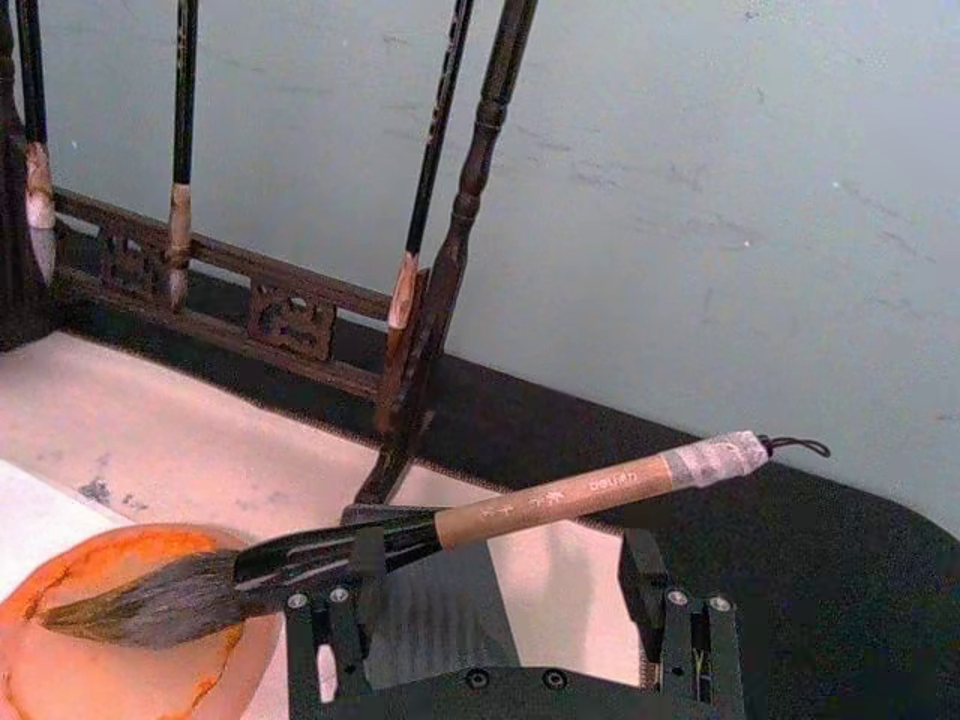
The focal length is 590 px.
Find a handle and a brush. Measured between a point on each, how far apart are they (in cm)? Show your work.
Handle: at (728, 456), depth ≈ 19.4 cm
Brush: at (204, 593), depth ≈ 20.1 cm
Gap across the image ≈ 18.3 cm
Depth gap = 20.1 - 19.4 = 0.7 cm
Straight-line distance = √(gap across the image² + depth gap²) = √(18.3² + 0.7²) = 18.3 cm
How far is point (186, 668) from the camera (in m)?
0.20
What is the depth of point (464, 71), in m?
0.41
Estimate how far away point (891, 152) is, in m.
0.37
